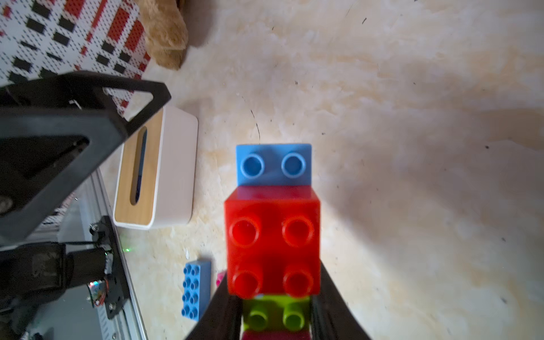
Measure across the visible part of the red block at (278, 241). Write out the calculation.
Actual span ~ 3.1 cm
Opposite edges: (227, 242), (319, 241)
Span in pixels = sqrt((319 - 227)**2 + (242 - 241)**2) = 92 px
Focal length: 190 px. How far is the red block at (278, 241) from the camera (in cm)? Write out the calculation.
Distance from the camera = focal length * actual span / span in pixels = 190 * 3.1 / 92 = 6.4 cm
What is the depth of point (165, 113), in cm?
28.7
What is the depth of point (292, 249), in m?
0.064
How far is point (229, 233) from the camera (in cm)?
6.3
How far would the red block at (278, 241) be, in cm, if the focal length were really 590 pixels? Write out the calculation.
Distance from the camera = focal length * actual span / span in pixels = 590 * 3.1 / 92 = 19.9 cm
